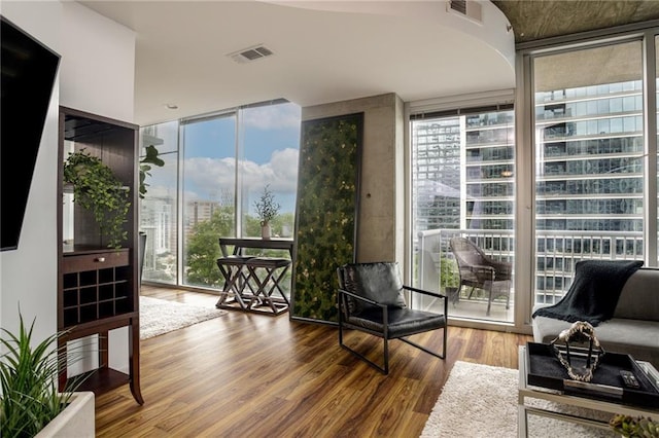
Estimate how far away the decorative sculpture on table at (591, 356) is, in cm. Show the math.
Opposite edges: (561, 331), (592, 378)
Real span ≈ 29.4 cm
Span in pixels = sqrt((592 - 561)^2 + (378 - 331)^2) = 56 px
Focal length ≈ 370 px
Distance from the camera = focal length * real span / span in pixels = 370 * 29.4 / 56 = 194.2 cm
